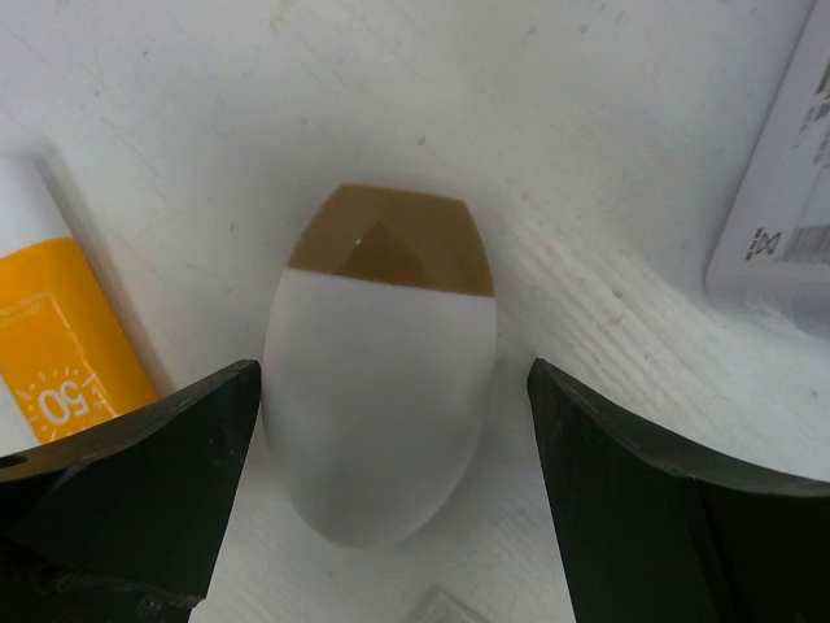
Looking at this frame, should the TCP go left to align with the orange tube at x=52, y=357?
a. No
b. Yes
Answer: b
